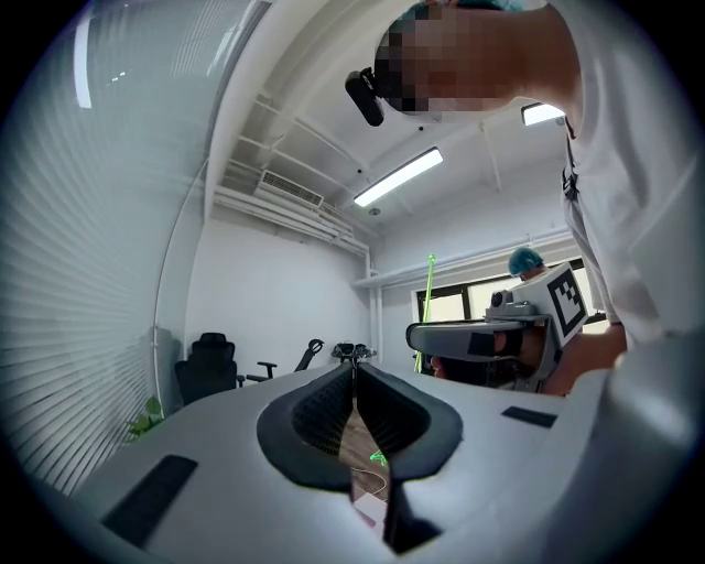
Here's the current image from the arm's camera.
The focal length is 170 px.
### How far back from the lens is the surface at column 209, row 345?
Its depth is about 1505 millimeters.

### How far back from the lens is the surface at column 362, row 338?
Its depth is about 3390 millimeters.

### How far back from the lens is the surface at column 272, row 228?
Its depth is about 2524 millimeters.

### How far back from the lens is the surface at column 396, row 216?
Its depth is about 3228 millimeters.

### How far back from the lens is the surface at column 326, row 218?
Its depth is about 2743 millimeters.

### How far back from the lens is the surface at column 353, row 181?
Its depth is about 2454 millimeters.

